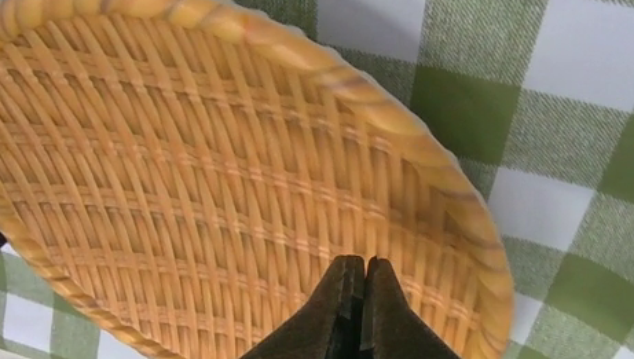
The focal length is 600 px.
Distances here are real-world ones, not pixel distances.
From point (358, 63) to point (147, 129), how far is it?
0.064m

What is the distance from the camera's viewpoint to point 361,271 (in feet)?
0.421

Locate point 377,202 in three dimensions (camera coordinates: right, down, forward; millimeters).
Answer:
(16, 6, 156)

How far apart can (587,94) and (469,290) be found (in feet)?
0.197

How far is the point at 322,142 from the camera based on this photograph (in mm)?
151

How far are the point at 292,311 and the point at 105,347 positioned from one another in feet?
0.427

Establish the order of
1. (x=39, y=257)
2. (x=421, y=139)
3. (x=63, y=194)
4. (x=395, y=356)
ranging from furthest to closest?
1. (x=39, y=257)
2. (x=63, y=194)
3. (x=421, y=139)
4. (x=395, y=356)

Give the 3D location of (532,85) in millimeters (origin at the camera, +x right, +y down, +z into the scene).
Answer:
(49, -21, 132)

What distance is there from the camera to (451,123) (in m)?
0.147

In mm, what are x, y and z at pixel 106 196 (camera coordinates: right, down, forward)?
(-65, 5, 197)

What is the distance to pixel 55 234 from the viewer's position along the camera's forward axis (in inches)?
8.51

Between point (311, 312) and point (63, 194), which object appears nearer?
point (311, 312)

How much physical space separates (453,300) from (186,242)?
0.288 feet

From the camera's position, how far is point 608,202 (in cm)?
14.3

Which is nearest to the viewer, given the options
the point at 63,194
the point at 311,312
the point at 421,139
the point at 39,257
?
the point at 311,312

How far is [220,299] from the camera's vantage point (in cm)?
20.8

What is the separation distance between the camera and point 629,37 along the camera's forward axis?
0.381 ft

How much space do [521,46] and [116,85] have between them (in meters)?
0.104

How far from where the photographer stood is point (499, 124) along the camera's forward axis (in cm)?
14.2

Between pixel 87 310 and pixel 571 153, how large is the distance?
0.608 ft

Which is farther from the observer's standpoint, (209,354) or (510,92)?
(209,354)

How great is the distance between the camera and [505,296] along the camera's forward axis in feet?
0.484

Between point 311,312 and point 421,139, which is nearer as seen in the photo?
point 311,312
